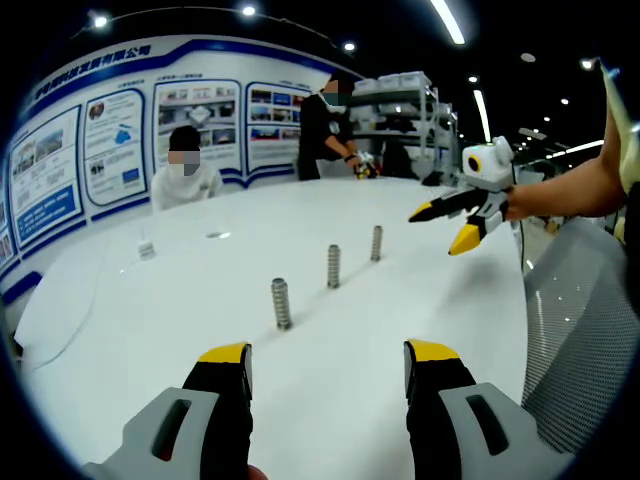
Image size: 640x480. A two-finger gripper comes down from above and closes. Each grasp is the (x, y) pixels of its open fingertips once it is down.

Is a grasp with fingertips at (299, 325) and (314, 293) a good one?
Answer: No

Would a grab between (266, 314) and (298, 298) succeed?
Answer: Yes

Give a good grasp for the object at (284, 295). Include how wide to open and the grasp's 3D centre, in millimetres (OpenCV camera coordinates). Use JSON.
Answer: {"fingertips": [[264, 309], [299, 304]], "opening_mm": 36, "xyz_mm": [-42, 62, 205]}

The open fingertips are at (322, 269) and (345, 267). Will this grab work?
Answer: Yes

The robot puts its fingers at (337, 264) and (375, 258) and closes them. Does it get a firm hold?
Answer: No

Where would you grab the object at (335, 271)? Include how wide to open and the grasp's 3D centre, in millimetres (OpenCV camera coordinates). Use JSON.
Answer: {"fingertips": [[322, 267], [345, 268]], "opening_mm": 29, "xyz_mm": [12, 29, 269]}

